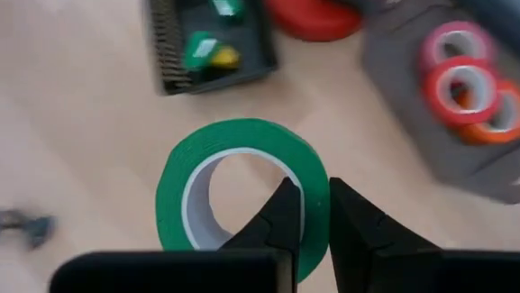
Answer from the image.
3D dist the black basket seen at <182, 13> to the red tape roll seen at <464, 70> ... 29.8 cm
the red tape roll seen at <464, 70> est. width ... 6.2 cm
the pink roll seen at <460, 34> distance from viewpoint ... 29.1 cm
